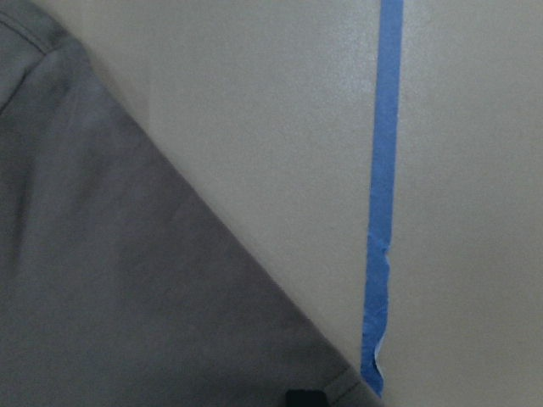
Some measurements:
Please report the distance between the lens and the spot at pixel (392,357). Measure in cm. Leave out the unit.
16.0
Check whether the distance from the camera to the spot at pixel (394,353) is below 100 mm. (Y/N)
N.
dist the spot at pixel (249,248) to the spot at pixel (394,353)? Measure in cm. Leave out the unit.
7.3
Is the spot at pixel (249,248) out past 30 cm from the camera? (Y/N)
N.
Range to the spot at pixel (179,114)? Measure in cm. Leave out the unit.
17.5
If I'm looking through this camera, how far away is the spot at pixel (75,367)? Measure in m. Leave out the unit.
0.160
